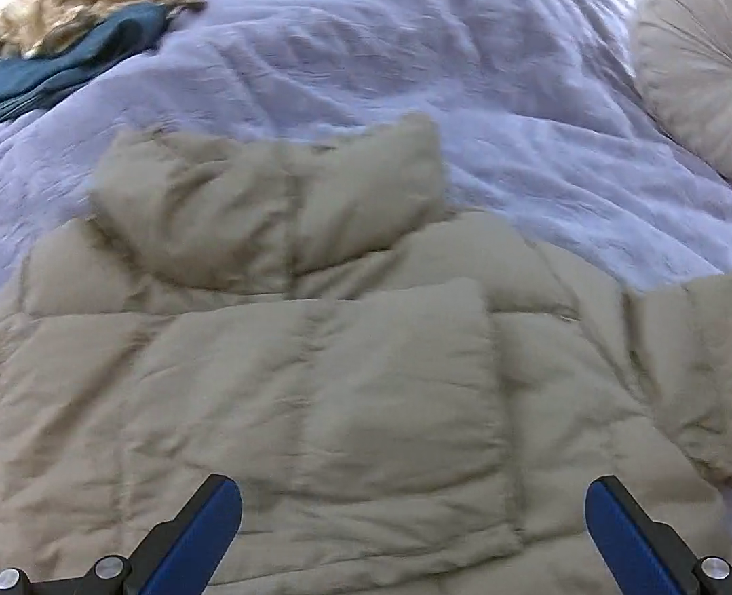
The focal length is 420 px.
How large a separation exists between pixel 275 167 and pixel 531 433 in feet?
0.685

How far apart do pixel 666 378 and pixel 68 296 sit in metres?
0.373

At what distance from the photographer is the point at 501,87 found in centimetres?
46.8

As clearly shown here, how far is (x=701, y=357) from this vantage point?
8.37 inches

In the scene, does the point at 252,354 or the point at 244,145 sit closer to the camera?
the point at 252,354

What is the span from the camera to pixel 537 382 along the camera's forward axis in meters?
0.210

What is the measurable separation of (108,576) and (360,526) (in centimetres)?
14.1

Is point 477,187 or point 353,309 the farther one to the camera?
point 477,187

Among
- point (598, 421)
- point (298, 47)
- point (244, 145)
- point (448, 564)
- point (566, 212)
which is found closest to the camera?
point (448, 564)

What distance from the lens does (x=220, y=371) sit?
20.2 centimetres

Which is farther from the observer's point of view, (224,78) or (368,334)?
(224,78)

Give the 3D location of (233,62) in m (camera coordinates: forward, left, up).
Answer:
(0.373, 0.141, 0.247)

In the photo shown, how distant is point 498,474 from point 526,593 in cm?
6.3

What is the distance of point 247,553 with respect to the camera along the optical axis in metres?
0.169

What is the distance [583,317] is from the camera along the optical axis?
23.4cm

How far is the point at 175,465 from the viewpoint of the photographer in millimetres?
177

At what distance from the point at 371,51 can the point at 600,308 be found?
0.375m

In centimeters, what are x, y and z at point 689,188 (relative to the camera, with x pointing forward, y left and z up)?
(39.1, -38.5, 15.1)

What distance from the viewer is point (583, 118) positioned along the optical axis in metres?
0.443

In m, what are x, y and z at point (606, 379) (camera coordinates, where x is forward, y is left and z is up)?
(0.209, -0.137, -0.044)

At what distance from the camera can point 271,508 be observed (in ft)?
0.579

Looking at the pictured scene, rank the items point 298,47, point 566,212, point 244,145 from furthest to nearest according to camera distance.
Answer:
point 298,47, point 566,212, point 244,145

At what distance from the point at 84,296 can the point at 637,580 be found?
11.28 inches
